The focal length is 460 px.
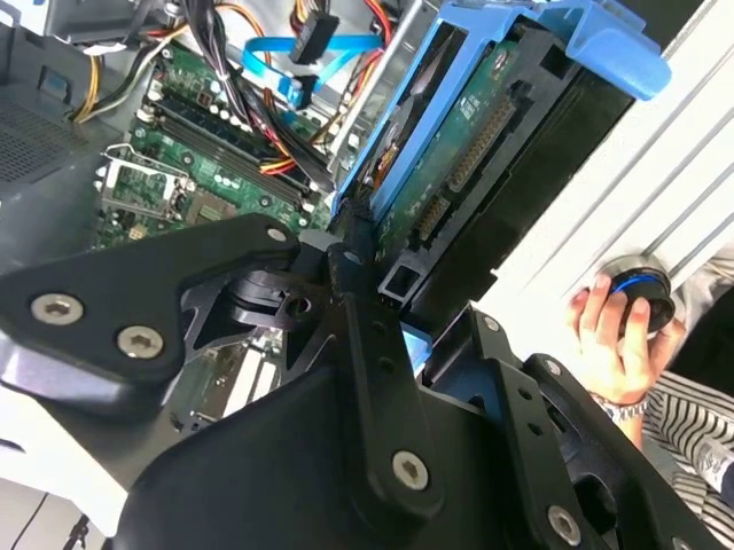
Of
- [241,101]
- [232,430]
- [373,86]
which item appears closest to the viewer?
[232,430]

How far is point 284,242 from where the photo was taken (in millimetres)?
108

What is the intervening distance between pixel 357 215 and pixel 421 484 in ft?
0.35

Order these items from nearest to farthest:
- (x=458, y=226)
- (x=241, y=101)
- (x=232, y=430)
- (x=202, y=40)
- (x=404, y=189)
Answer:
1. (x=232, y=430)
2. (x=458, y=226)
3. (x=404, y=189)
4. (x=202, y=40)
5. (x=241, y=101)

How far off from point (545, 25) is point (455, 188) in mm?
43

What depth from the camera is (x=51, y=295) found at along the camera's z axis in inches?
2.56

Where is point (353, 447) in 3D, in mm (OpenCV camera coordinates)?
(-2, 25, 65)

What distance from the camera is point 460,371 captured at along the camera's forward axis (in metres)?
0.11

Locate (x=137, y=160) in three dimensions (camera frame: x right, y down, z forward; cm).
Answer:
(-19.2, -9.5, 38.2)

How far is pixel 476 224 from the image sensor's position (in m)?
0.12

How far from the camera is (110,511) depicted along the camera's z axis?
0.196ft

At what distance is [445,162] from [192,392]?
1.244 ft

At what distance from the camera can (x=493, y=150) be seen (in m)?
0.11

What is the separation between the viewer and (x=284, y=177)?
38.5 centimetres

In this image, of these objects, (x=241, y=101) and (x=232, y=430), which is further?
(x=241, y=101)

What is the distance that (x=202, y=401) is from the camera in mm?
422

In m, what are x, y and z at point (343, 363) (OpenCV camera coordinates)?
(-0.004, 0.016, 0.081)

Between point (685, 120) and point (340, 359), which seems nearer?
point (340, 359)

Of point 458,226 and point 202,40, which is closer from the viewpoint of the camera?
point 458,226

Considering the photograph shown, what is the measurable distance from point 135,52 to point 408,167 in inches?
12.70

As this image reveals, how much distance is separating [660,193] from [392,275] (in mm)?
396

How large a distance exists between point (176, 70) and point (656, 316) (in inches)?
18.64

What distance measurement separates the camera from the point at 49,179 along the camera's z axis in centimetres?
31.1
